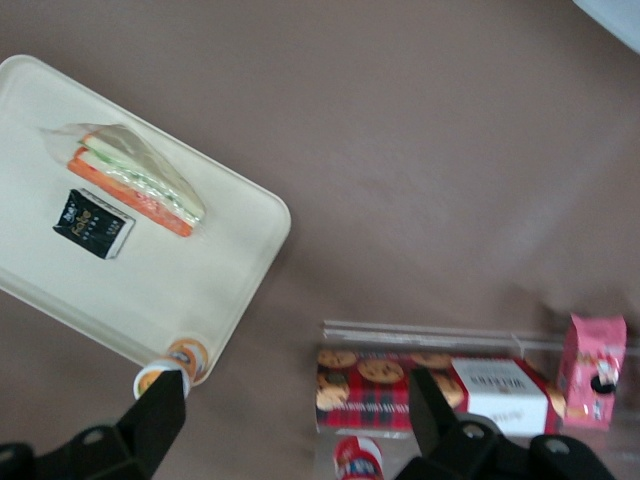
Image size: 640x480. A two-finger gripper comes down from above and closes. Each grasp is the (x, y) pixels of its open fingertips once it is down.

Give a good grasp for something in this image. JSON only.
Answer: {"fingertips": [[79, 184], [136, 232]]}

